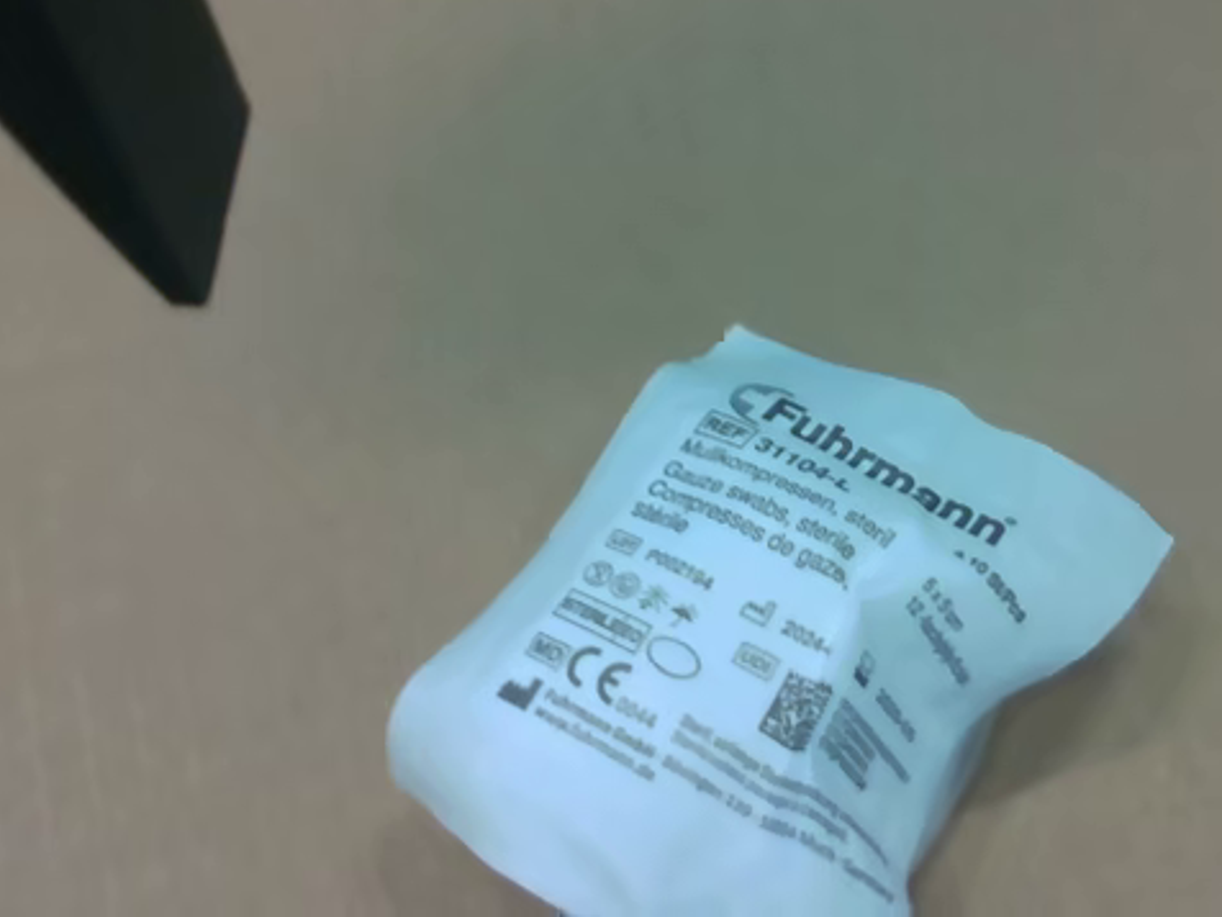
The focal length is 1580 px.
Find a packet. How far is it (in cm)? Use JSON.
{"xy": [776, 651], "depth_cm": 18.7}
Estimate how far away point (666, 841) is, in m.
0.174
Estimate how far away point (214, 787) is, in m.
0.207
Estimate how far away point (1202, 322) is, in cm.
25.5
